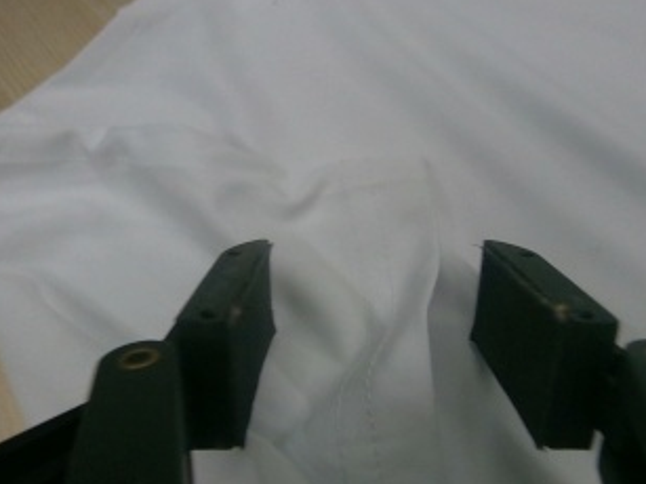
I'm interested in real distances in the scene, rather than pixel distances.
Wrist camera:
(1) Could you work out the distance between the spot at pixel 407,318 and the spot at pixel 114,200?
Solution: That's roughly 9.4 cm.
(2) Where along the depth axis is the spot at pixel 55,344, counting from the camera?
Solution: Close to 12.1 cm.
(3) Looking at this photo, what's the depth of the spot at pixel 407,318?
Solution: Its depth is about 9.4 cm.
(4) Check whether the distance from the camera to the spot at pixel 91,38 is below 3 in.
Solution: No.
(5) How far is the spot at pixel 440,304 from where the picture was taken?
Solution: About 9.5 cm from the camera.
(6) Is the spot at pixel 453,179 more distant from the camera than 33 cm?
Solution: No.
